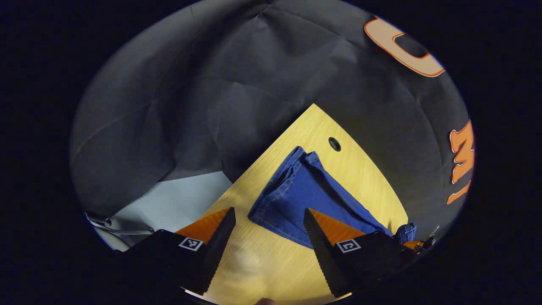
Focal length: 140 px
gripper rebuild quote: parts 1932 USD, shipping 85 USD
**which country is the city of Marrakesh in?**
Morocco

**Range to the jeans at pixel (x=305, y=190) (cm)? No need to be exact. Just the number.**
26

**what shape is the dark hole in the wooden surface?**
It looks like an oval from this angle.

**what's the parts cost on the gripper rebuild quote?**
1932 USD

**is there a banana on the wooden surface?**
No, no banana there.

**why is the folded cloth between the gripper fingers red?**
It isn't red, the folded cloth is blue.

